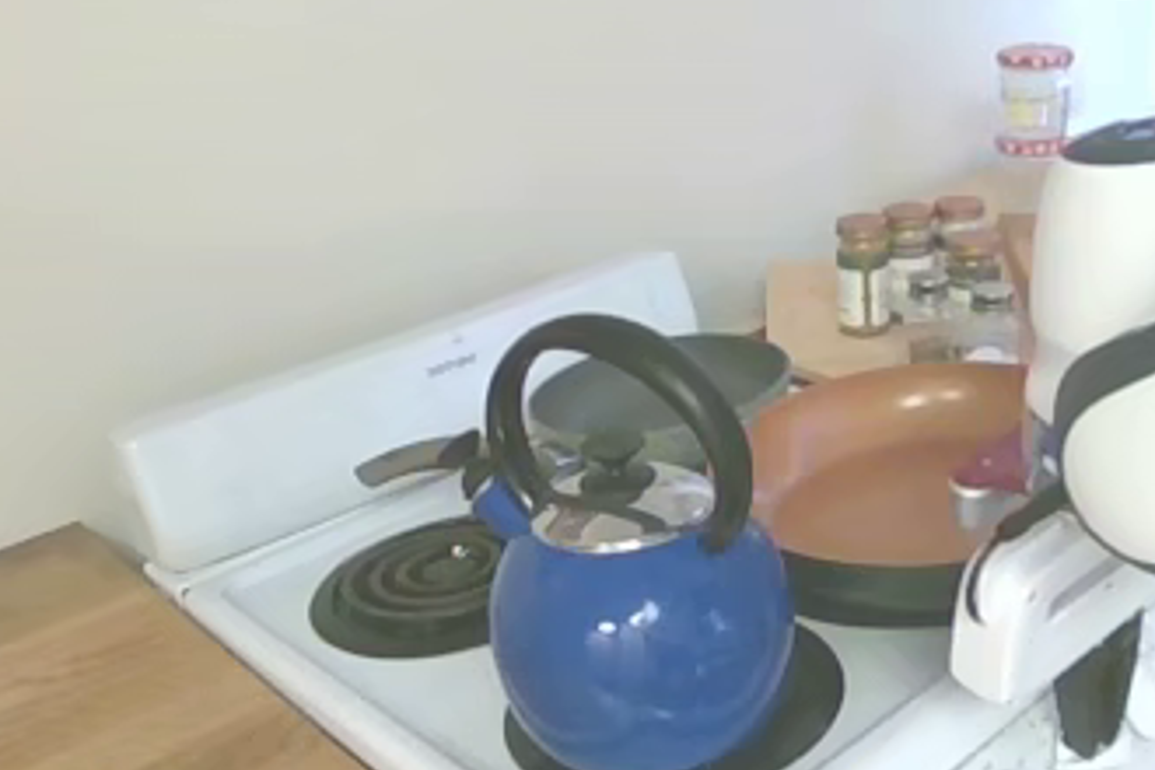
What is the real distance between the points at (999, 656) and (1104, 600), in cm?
7.3
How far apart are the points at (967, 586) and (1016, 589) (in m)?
0.027
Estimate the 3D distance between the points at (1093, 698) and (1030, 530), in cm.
13.8
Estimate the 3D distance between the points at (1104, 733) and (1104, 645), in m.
0.065
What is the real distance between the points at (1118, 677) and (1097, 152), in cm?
29.7
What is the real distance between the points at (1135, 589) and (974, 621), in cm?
10.3
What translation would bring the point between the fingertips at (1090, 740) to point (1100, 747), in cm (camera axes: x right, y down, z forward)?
0.2, 0.0, -1.5
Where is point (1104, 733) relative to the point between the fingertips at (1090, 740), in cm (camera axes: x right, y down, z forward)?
0.3, -0.9, -1.8
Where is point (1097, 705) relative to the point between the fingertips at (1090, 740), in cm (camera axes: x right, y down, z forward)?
-0.5, -2.8, -3.5
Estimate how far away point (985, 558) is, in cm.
60.7
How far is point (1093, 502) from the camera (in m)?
0.500
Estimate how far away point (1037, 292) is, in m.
0.609
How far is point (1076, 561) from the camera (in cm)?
63.1
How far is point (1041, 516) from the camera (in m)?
0.622
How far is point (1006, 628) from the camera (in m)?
0.616
